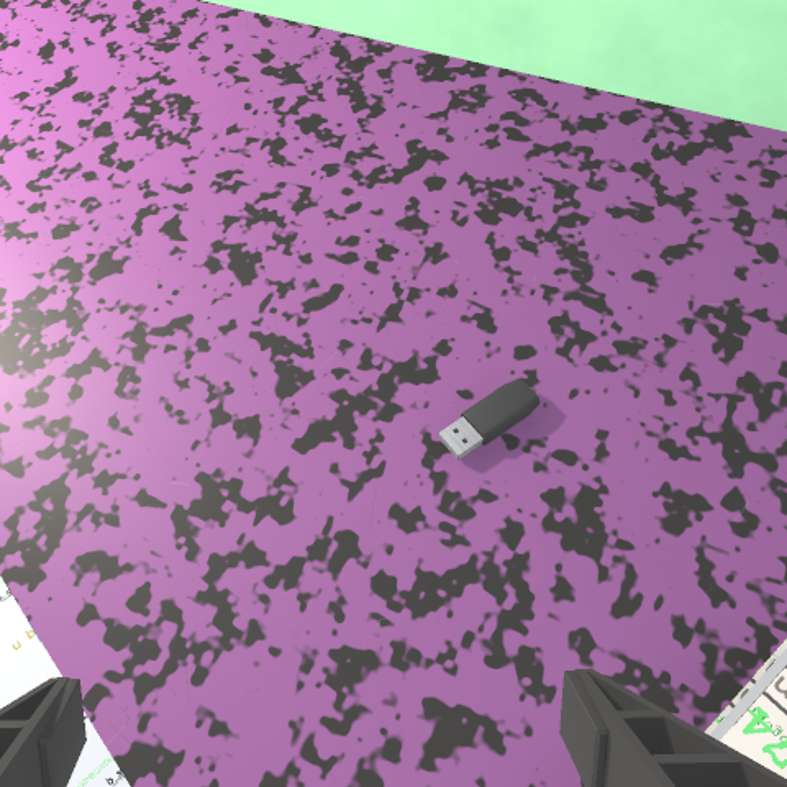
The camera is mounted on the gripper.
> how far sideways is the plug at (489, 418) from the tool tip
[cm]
right by 6.5 cm
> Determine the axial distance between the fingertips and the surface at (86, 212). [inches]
about 10.9 in
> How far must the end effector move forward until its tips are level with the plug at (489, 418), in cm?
about 16.5 cm
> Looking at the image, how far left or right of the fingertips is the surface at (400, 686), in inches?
right by 1.1 in
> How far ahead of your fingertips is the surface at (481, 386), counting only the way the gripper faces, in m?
about 0.184 m
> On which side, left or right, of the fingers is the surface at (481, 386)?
right
